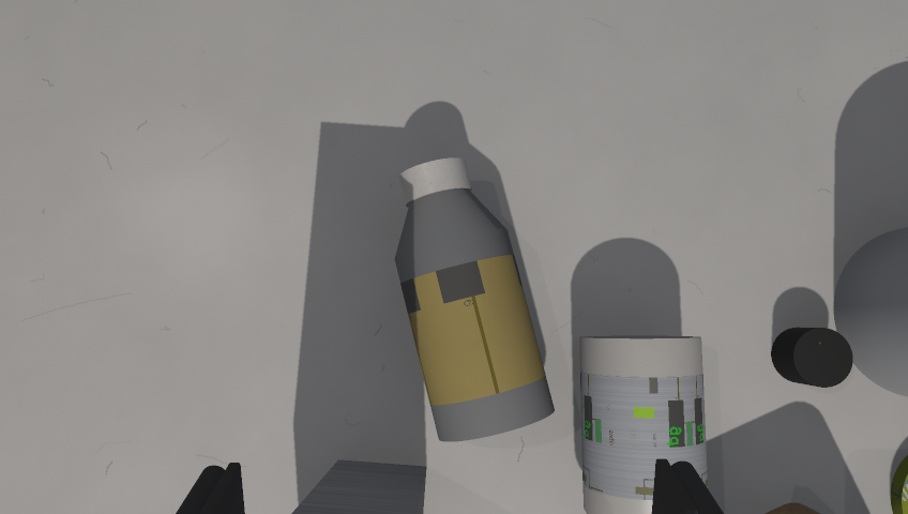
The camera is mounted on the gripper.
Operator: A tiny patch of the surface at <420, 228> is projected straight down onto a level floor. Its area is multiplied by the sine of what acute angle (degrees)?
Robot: 48°
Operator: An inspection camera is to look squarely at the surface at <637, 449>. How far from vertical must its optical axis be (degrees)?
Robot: 19°
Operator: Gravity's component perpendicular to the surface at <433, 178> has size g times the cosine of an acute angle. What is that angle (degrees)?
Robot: 3°
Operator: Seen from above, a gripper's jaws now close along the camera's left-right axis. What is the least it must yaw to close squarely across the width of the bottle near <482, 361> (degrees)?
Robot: 10°
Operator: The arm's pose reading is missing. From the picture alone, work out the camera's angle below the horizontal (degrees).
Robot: 85°
